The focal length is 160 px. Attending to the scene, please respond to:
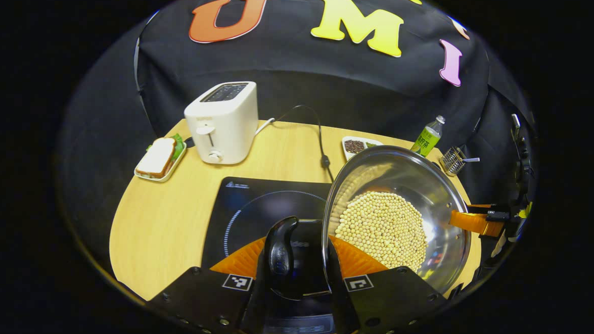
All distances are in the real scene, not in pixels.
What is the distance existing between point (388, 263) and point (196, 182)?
1.247ft

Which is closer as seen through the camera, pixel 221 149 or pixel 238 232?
pixel 238 232

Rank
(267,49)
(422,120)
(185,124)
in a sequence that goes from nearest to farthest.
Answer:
(267,49)
(185,124)
(422,120)

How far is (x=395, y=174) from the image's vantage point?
8.17 inches

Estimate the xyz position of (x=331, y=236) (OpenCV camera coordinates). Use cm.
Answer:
(3.0, 6.9, 12.7)

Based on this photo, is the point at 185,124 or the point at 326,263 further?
the point at 185,124

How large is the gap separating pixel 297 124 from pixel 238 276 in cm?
50.3

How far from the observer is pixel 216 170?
13.17 inches

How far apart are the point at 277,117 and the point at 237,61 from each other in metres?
0.29

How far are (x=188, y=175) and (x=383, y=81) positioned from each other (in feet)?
2.31

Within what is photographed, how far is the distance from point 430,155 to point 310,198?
593mm

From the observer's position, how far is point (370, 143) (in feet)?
1.54

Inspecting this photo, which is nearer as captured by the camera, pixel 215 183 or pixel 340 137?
pixel 215 183

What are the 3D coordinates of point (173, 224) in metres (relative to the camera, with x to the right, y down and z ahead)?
(-0.237, 0.122, 0.223)

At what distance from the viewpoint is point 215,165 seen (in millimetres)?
343

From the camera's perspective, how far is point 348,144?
0.44 meters

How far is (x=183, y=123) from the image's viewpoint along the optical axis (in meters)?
0.45

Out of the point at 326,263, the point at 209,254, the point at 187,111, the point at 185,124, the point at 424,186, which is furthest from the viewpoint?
the point at 185,124

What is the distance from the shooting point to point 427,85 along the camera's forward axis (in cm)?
42.4

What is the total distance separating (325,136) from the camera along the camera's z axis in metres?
0.48

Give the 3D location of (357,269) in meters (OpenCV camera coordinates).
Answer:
(0.036, 0.071, 0.075)

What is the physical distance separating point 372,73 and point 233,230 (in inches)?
25.54

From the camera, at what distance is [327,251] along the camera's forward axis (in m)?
0.10
